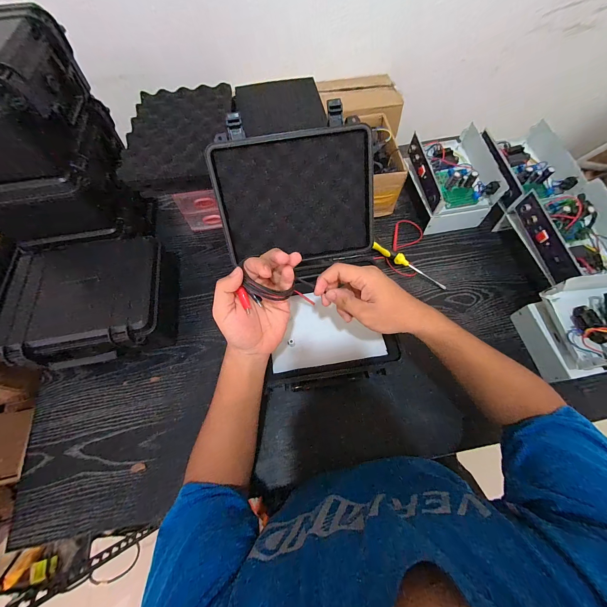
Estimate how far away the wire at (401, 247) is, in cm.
64.8
